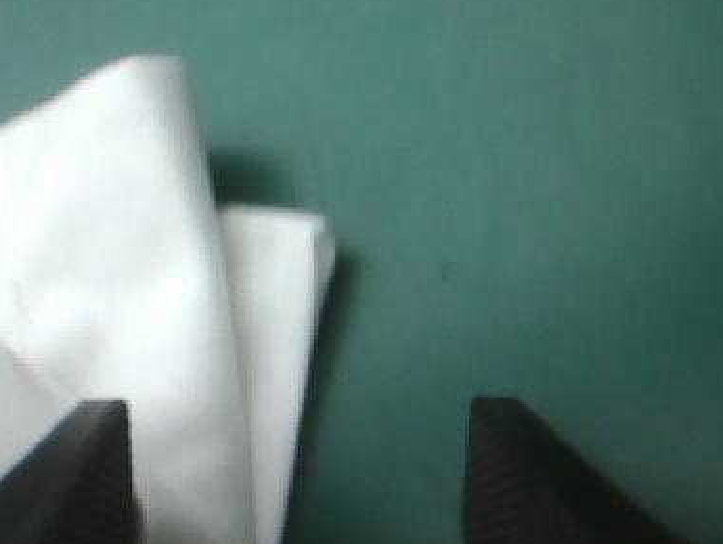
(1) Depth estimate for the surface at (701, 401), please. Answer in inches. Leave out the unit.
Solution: 5.1
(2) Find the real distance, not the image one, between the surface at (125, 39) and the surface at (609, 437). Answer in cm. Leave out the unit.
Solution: 11.1
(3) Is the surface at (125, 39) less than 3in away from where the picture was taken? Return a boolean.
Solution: False
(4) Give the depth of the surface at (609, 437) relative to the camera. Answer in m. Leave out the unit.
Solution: 0.130
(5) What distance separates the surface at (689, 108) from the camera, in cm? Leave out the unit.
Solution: 14.0
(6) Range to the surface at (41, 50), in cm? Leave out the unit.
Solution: 18.1
